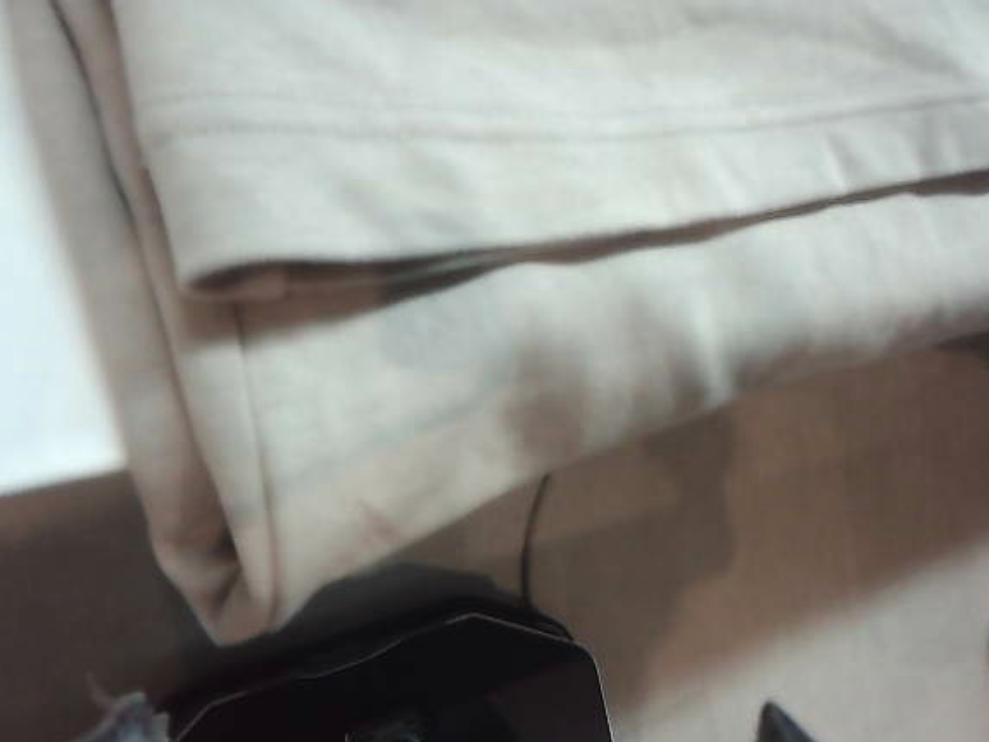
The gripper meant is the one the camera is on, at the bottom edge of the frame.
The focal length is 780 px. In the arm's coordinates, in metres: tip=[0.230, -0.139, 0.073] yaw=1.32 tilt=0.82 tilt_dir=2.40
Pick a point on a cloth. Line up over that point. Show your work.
Cloth: at (459, 249)
Going straight down, the gripper lands at: (340, 675)
Error right in the image: about 0.009 m
Error up in the image: about 0.074 m
Image right, in the arm's axes = (cos(yaw), sin(yaw)) = (cos(1.32), sin(1.32)) = (0.248, 0.969)
Image up, in the arm's axes = (-sin(yaw), cos(yaw)) = (-0.969, 0.248)
Move = error right * image right + error up * image up = 0.009 * (0.248, 0.969) + 0.074 * (-0.969, 0.248) = (-0.069, 0.027) m
Goal = tip + move = (0.230, -0.139) + (-0.069, 0.027) = (0.161, -0.112) m
Distance to move = sqrt((-0.069)^2 + 0.027^2) = 0.074 m
Lined up before moving (within 0.02 m)? 0.074 >= 0.02, so no
